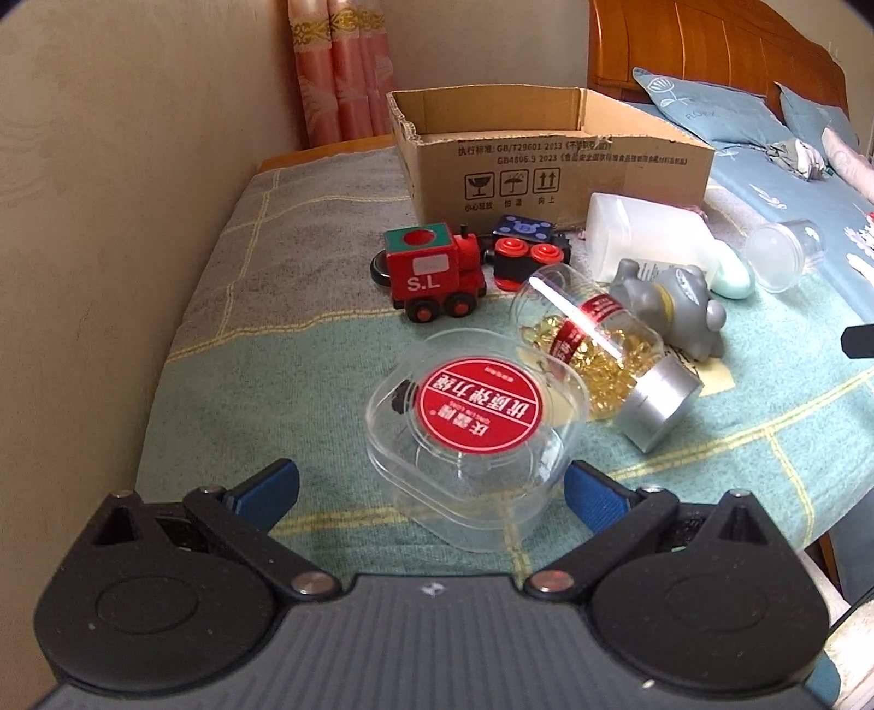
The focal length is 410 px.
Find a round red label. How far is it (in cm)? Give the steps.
Pixel: (478, 405)
Edge pixels: (415, 406), (542, 406)
Size in the image = 542 - 415 = 127 px
Actual size ~ 4.4 cm
Depth = focal length * actual size / size in the image = 410 * 4.4 / 127 = 14.2 cm
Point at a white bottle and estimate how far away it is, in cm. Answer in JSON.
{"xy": [656, 235], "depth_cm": 21.2}
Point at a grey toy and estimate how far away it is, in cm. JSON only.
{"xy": [675, 304], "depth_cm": 18.2}
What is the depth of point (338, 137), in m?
0.69
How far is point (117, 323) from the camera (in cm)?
18.6
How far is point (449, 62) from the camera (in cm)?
111.1
